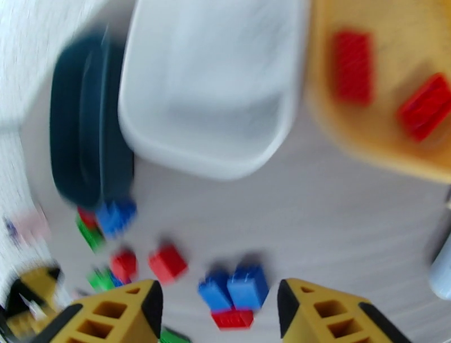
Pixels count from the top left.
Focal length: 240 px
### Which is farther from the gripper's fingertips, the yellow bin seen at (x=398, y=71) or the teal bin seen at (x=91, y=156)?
the teal bin

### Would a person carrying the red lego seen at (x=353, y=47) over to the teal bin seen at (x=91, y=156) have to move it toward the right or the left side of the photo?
left

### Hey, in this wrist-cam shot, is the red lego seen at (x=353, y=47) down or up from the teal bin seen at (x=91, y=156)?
up

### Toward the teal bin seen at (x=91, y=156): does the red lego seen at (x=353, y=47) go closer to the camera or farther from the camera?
farther

